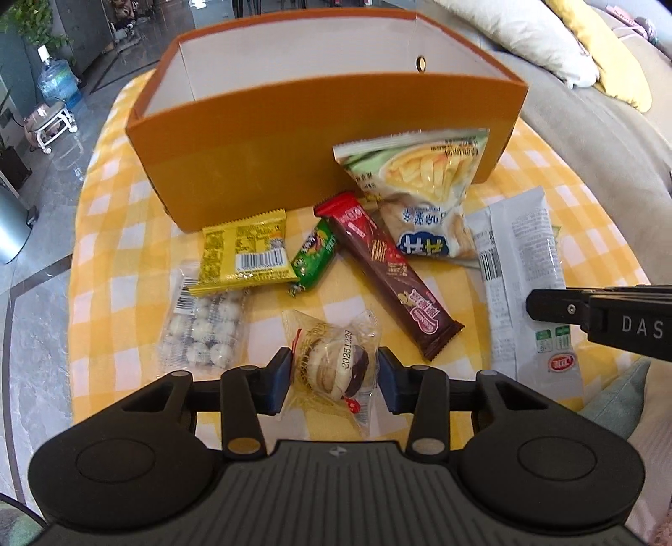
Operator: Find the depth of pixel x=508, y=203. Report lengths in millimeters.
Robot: The camera is 183 millimeters from pixel x=508, y=203.
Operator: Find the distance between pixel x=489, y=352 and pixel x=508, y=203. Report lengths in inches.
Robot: approx 4.0 inches
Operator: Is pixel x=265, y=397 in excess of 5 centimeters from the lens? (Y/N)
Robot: Y
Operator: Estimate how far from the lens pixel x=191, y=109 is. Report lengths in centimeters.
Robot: Maybe 14.9 centimeters.
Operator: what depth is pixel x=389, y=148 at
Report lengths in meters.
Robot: Approximately 0.195 meters.
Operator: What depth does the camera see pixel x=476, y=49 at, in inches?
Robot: Close to 8.5 inches.
